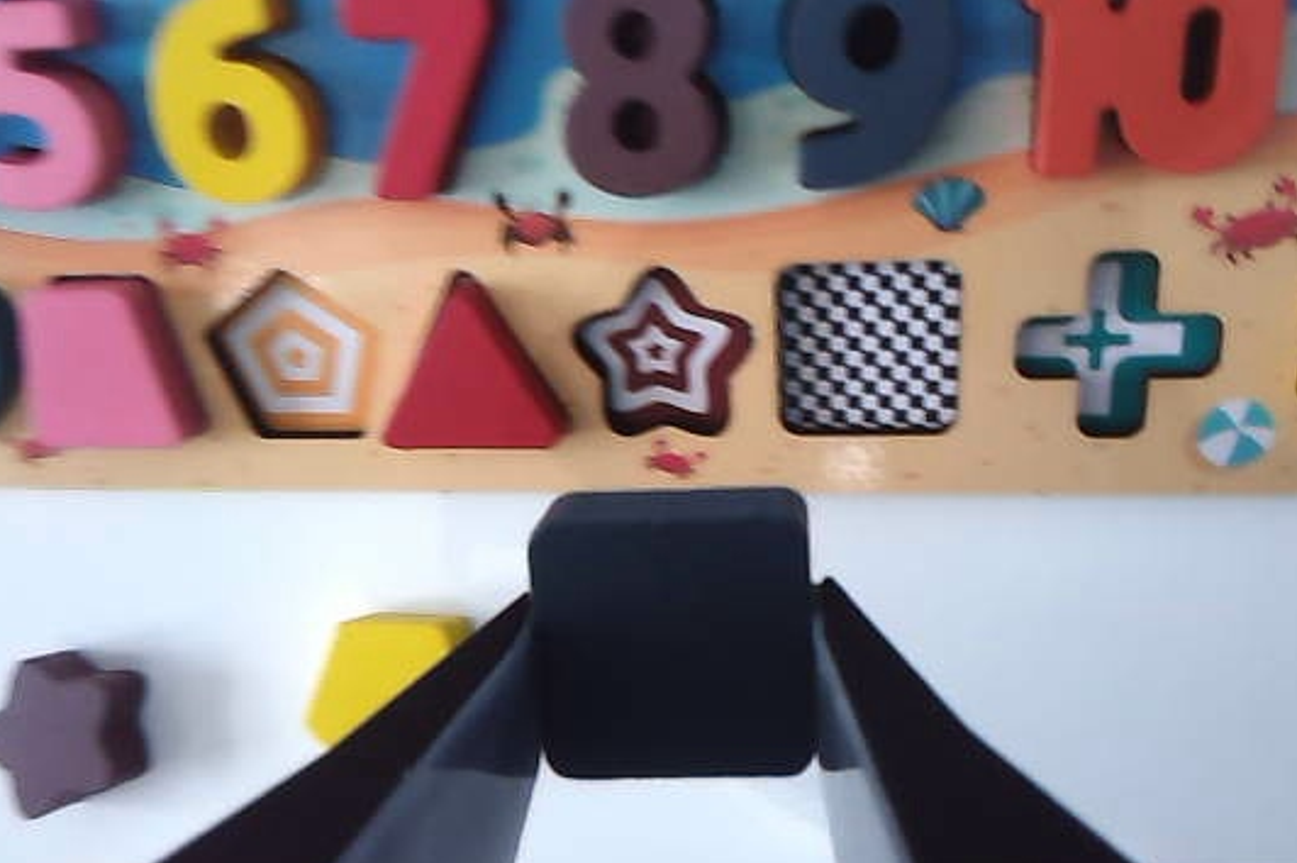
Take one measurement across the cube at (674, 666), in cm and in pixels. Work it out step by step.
Actual size: about 3.0 cm
Endpoints: (669, 490), (678, 775)
Size in pixels = sqrt((678 - 669)^2 + (775 - 490)^2) = 285 px
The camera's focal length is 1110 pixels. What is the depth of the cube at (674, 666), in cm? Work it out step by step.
Distance = focal length * actual size / size in pixels = 1110 * 3.0 / 285 = 11.7 cm
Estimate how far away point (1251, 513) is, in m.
0.224
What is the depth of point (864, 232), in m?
0.211
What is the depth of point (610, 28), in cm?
19.6
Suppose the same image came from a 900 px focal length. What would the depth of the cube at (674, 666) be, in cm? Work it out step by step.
Distance = focal length * actual size / size in pixels = 900 * 3.0 / 285 = 9.5 cm
